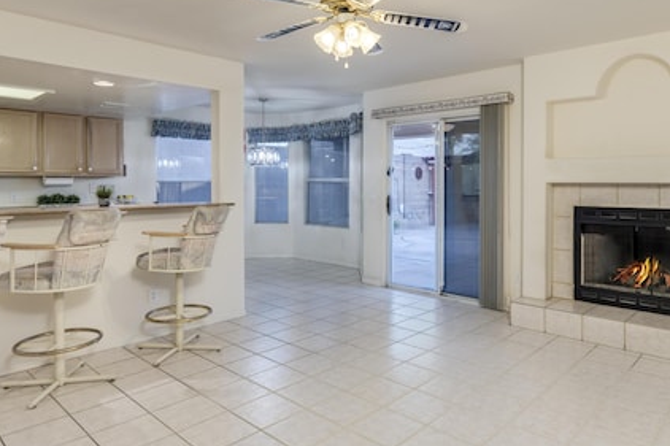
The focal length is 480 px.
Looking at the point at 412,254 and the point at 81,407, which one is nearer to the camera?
the point at 81,407

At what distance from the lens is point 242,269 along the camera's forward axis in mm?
4702

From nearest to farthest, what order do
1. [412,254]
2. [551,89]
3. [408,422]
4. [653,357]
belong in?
1. [408,422]
2. [653,357]
3. [551,89]
4. [412,254]

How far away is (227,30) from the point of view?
3531mm

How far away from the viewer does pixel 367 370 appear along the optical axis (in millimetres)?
3400

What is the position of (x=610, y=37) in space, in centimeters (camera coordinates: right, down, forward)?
(219, -148, 355)

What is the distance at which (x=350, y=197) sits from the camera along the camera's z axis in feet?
24.0

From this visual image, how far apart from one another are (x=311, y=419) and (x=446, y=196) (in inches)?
127

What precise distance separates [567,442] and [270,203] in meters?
6.39

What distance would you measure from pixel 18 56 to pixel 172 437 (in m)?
2.66

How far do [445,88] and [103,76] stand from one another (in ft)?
10.8

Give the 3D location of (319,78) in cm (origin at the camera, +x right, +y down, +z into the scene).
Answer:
(-16, -159, 512)

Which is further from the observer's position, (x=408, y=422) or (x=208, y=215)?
(x=208, y=215)

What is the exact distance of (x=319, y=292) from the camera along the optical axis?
5720 mm

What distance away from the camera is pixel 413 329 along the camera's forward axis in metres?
4.28

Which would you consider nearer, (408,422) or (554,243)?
(408,422)

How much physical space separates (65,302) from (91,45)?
1.91 m

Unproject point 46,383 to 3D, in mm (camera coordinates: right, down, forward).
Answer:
(-1779, 980, 3211)

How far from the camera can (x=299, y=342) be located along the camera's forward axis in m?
4.01

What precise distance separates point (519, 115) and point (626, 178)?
1207mm

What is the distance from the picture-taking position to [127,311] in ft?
13.2

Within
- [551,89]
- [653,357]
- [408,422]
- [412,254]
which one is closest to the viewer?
[408,422]

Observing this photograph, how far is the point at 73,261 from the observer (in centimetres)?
301
